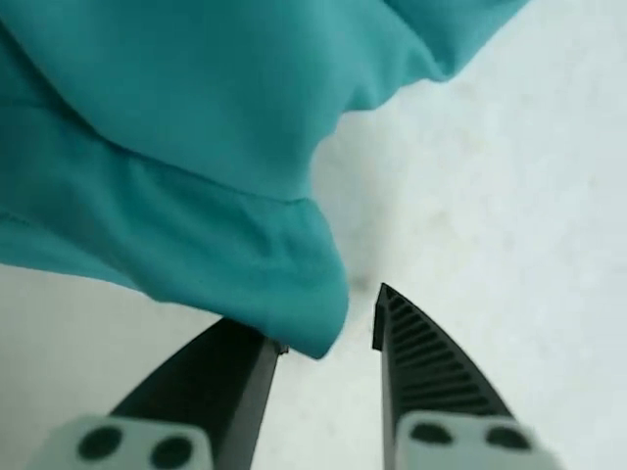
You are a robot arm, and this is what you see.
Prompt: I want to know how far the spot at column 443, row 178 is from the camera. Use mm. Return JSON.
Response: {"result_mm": 116}

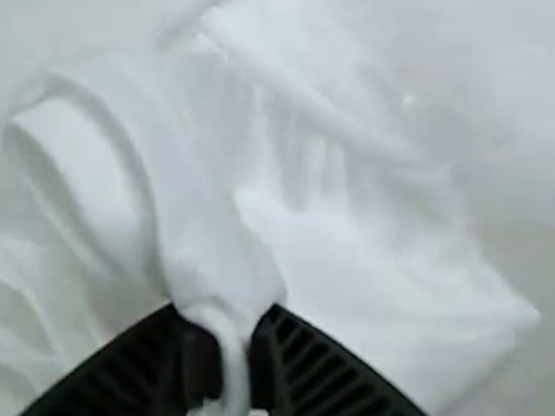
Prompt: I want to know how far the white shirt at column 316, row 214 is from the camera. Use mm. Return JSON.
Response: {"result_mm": 207}

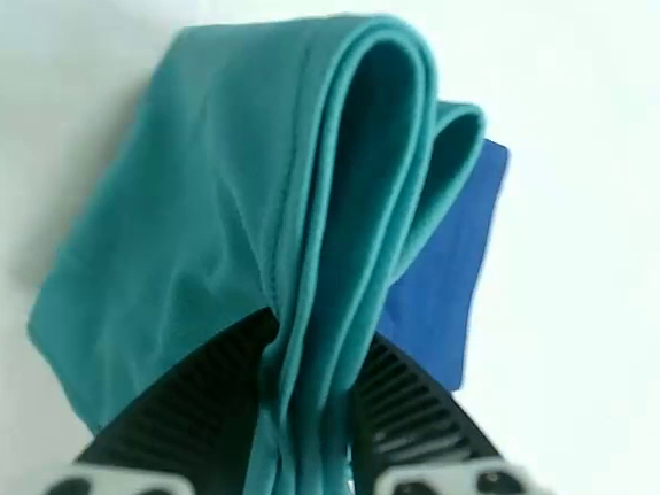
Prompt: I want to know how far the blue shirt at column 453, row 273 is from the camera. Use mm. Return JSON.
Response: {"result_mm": 272}

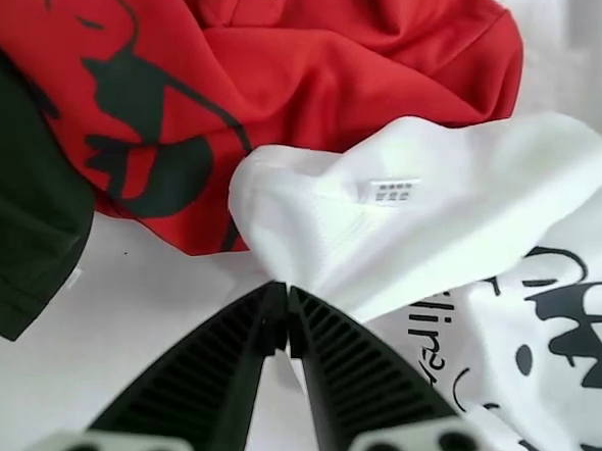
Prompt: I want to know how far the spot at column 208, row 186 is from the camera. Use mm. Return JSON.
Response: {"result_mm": 173}

